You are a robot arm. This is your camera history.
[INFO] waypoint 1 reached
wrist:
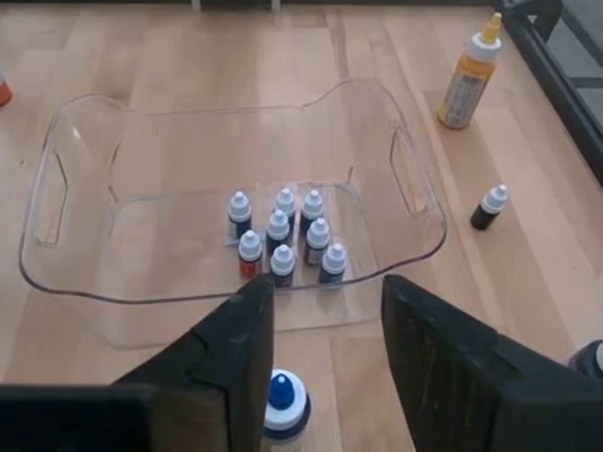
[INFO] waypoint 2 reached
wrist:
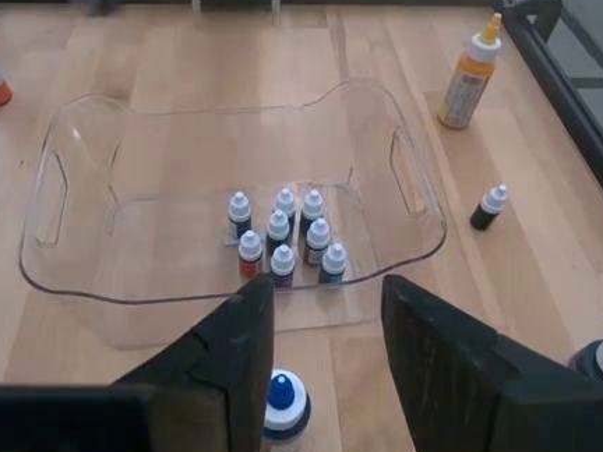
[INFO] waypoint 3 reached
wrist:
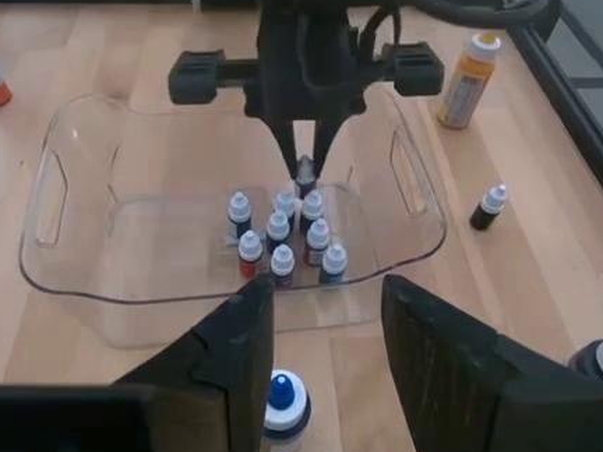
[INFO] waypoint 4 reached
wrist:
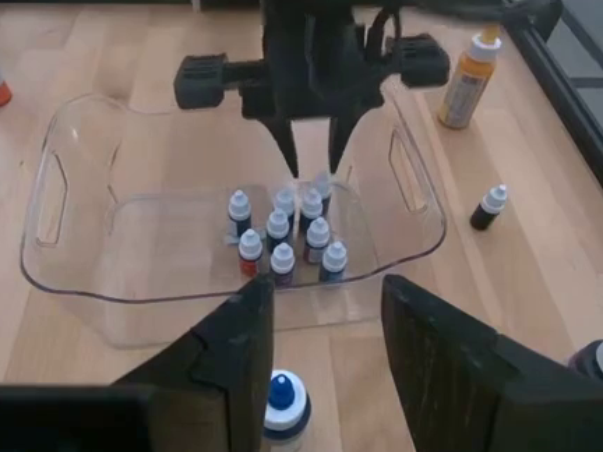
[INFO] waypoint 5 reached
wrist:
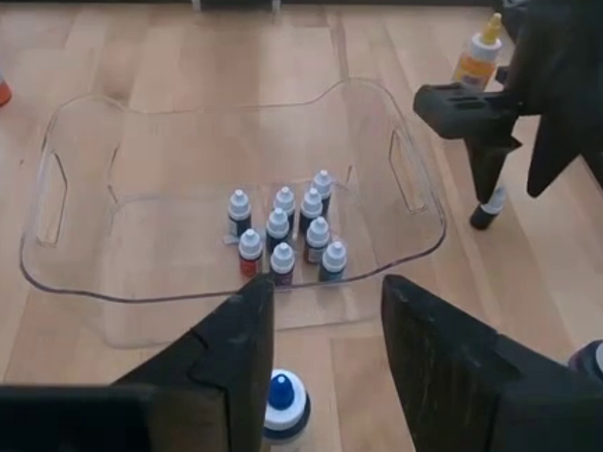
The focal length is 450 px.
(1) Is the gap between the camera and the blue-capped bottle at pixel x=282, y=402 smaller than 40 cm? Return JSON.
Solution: {"value": true}
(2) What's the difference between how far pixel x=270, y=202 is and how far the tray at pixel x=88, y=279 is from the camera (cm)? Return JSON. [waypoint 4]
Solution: {"value_cm": 6.3}
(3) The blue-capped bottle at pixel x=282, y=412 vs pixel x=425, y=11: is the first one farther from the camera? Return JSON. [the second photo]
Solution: {"value": false}
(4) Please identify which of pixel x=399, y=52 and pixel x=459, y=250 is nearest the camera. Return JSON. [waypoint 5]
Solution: {"value": "pixel x=459, y=250"}
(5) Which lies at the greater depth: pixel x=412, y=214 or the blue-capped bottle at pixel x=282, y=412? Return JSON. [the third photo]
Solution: {"value": "pixel x=412, y=214"}
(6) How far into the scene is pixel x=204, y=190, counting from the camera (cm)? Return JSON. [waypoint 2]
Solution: {"value_cm": 42.7}
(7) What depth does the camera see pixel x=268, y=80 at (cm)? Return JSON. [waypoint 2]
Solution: {"value_cm": 53.8}
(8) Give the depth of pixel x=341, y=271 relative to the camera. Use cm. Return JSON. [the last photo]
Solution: {"value_cm": 35.9}
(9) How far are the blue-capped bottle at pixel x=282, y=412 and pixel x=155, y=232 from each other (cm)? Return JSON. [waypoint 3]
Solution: {"value_cm": 22.1}
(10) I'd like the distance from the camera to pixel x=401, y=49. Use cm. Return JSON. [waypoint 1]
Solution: {"value_cm": 59.7}
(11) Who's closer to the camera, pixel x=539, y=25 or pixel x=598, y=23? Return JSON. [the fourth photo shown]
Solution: {"value": "pixel x=539, y=25"}
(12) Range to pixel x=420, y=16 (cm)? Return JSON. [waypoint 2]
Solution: {"value_cm": 65.3}
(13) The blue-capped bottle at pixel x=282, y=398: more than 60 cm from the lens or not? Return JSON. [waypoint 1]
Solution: {"value": false}
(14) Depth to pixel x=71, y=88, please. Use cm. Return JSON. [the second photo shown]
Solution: {"value_cm": 50.4}
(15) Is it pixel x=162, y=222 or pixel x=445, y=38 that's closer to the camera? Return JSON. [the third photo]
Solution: {"value": "pixel x=162, y=222"}
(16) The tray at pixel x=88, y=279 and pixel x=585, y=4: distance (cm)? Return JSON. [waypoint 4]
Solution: {"value_cm": 322.0}
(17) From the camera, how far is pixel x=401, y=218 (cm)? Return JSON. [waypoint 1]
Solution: {"value_cm": 42.5}
